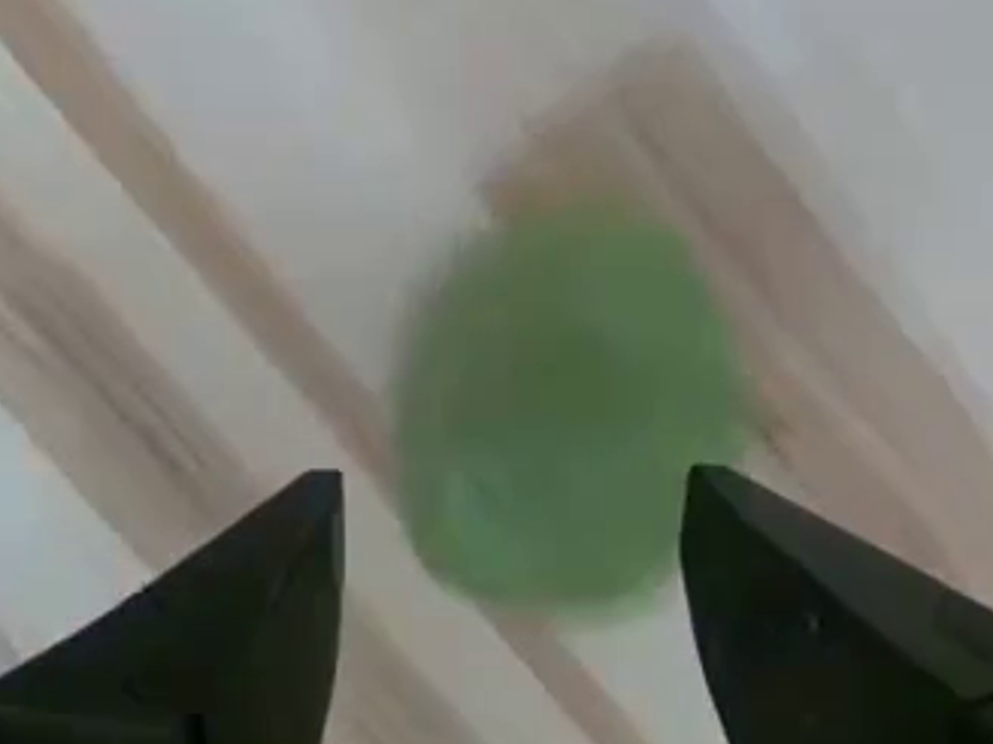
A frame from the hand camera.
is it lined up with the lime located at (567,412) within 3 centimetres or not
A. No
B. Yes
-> B
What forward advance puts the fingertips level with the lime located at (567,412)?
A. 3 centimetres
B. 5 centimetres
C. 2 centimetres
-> B
